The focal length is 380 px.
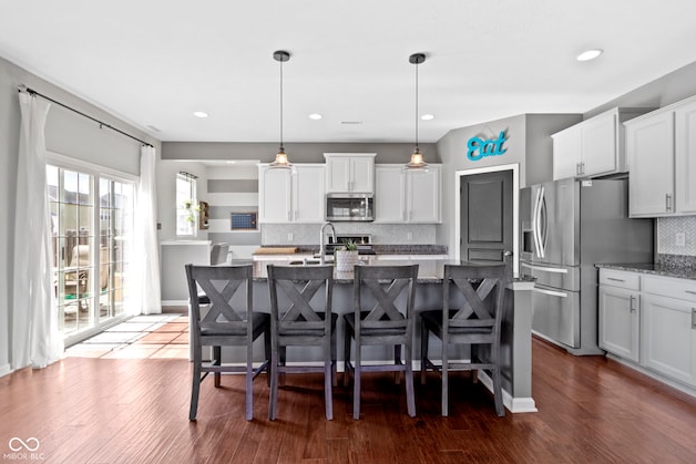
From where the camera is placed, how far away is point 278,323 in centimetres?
243

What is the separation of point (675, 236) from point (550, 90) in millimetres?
1781

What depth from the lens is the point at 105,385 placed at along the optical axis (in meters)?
2.96

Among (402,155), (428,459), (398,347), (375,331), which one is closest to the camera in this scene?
(428,459)

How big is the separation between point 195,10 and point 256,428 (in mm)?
2669

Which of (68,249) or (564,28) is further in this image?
(68,249)

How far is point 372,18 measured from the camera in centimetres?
252

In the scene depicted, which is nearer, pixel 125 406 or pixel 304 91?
pixel 125 406

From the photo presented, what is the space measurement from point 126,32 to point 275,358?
2.51 metres

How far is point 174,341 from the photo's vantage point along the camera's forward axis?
13.6ft

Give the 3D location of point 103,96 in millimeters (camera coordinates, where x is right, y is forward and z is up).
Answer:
(-2606, 4019, 1442)

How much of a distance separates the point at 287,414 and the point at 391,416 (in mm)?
685

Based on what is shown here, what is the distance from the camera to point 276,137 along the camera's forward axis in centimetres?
574

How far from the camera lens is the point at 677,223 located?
3336 mm

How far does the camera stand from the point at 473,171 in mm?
5160

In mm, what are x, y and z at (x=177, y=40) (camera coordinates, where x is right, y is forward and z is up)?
(-1264, 2801, 1425)

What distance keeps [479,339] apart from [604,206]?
7.05 feet

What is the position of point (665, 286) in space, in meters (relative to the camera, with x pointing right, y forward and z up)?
(2.44, 2.90, -0.42)

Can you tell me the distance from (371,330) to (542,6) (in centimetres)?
234

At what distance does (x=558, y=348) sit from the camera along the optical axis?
3860 millimetres

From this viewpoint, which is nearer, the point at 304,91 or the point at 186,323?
the point at 304,91

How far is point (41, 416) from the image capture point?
8.05ft

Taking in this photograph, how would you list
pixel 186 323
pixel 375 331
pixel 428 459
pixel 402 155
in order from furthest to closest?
pixel 402 155 > pixel 186 323 > pixel 375 331 > pixel 428 459
